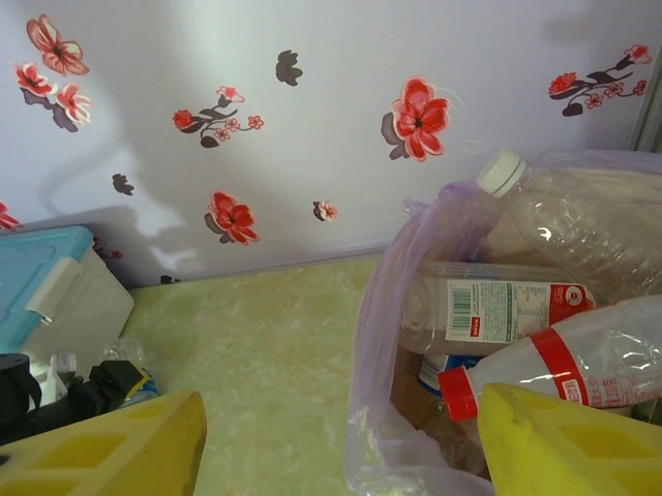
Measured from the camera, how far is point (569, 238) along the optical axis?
1.043ft

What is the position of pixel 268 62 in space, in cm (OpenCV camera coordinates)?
(-7.8, -22.3, 47.9)

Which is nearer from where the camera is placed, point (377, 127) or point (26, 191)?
point (377, 127)

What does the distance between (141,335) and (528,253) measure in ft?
2.098

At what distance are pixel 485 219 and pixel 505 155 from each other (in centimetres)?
5.7

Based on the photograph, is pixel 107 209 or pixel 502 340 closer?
pixel 502 340

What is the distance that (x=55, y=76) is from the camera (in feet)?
1.660

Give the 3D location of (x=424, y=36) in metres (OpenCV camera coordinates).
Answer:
(0.101, -0.237, 0.447)

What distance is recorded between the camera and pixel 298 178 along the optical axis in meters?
0.600

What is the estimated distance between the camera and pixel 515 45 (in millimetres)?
447

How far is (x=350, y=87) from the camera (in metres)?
0.495

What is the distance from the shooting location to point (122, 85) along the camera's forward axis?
0.509 metres

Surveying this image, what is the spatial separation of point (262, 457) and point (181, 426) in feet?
1.611

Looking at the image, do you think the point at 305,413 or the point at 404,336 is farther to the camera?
the point at 305,413

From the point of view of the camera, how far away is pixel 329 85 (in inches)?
19.45

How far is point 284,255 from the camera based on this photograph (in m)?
0.726

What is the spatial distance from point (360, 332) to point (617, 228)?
0.213 metres

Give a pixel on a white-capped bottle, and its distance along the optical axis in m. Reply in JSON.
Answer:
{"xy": [579, 221], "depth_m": 0.304}
